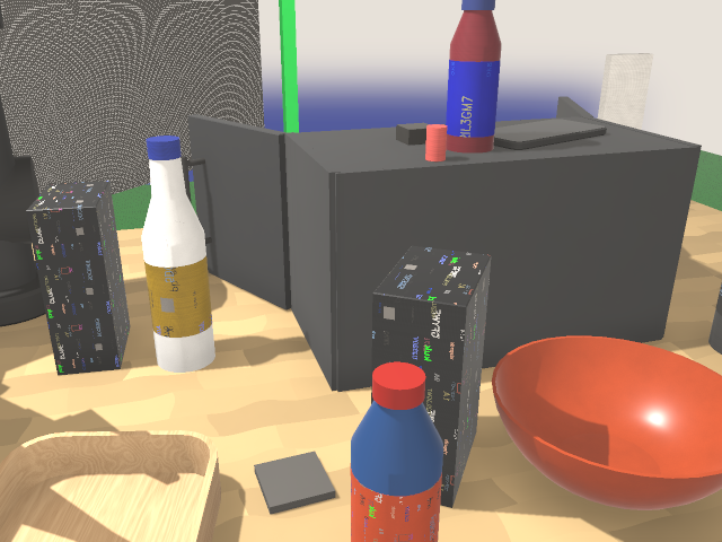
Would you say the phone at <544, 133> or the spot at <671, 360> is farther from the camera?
the phone at <544, 133>
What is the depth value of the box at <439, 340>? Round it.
about 45cm
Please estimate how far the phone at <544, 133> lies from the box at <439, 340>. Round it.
about 33cm
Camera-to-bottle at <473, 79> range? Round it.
about 61cm
